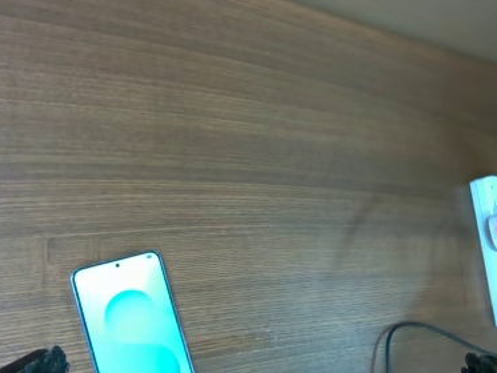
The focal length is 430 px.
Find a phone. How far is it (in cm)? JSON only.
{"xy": [123, 289], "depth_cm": 33.6}
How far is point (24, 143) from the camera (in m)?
0.332
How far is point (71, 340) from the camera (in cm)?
31.8
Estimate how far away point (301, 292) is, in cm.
42.6
